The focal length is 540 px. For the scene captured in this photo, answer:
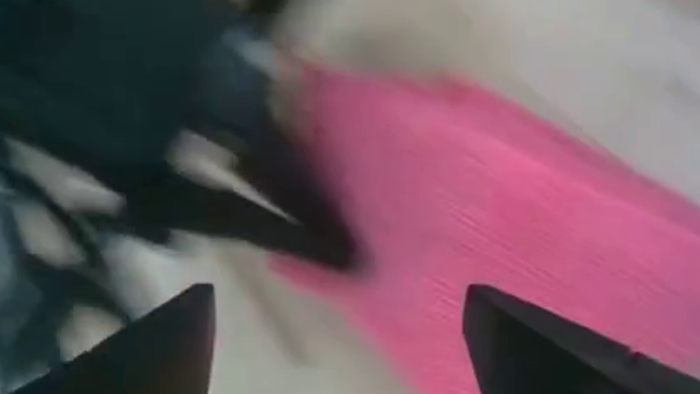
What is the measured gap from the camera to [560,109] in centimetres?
17.9

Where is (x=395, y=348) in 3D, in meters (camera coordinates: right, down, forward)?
(0.015, 0.053, 0.191)

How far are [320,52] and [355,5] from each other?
0.077 feet

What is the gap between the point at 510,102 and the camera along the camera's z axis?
18.8cm

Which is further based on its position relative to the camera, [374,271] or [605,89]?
[374,271]

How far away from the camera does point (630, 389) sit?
0.067 meters

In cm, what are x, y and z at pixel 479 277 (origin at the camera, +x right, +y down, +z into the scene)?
(4.1, 2.6, 18.1)

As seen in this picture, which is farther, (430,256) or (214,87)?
(430,256)

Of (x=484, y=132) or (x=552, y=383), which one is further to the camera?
(x=484, y=132)

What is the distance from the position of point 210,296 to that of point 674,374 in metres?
0.072

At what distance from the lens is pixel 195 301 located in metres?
0.091

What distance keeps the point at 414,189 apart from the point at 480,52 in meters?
0.053

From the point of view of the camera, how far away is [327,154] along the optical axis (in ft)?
0.688

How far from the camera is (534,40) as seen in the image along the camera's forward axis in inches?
7.38

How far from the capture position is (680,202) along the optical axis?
0.159m

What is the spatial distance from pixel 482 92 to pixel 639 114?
47 millimetres

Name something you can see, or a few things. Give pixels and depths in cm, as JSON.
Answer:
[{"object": "pink cloth", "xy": [537, 259], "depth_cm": 17.3}]

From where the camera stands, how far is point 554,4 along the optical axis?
18.6cm
